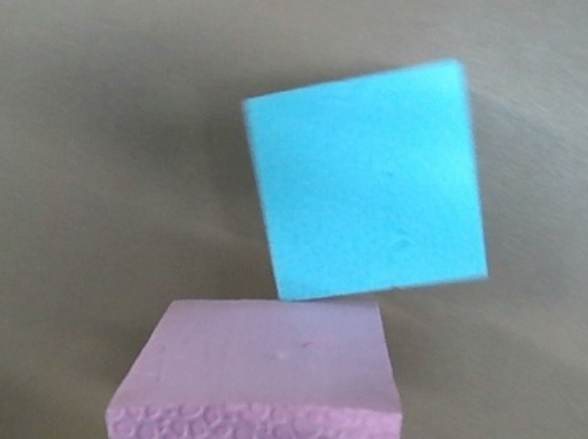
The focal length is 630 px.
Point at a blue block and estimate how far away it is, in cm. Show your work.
Pixel: (361, 160)
Opposite edges: (261, 202), (475, 167)
Apparent size = sqrt((475 - 261)^2 + (202 - 167)^2) = 217 px
Physical size ≈ 5.8 cm
Distance = focal length * physical size / apparent size = 630 * 5.8 / 217 = 16.8 cm
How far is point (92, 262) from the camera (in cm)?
25.0
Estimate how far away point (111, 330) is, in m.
0.254
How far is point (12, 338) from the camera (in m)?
0.261
